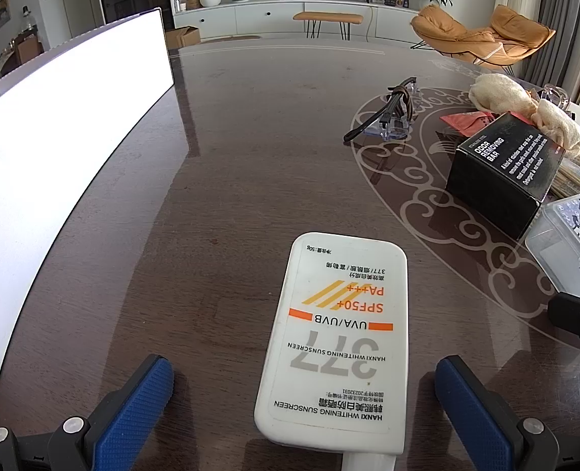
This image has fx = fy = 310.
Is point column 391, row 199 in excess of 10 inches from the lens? no
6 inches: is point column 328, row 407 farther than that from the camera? no
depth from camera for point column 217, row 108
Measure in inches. 9.6 inches
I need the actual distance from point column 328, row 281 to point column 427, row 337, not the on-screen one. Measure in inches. 1.9 inches
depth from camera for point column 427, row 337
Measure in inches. 4.1 inches
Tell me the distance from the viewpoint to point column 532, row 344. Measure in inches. 3.8 inches
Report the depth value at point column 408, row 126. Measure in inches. 8.4 inches
